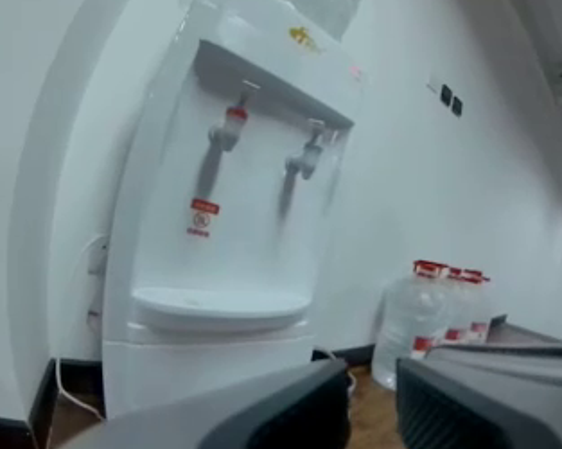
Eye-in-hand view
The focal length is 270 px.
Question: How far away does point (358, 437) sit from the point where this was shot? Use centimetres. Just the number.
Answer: 59.9

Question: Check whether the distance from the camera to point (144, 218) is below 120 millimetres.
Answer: No

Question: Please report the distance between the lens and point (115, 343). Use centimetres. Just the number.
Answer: 27.5

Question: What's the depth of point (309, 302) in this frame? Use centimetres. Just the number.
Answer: 38.9

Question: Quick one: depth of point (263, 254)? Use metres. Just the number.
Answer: 0.378

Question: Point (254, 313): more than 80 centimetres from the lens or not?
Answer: No

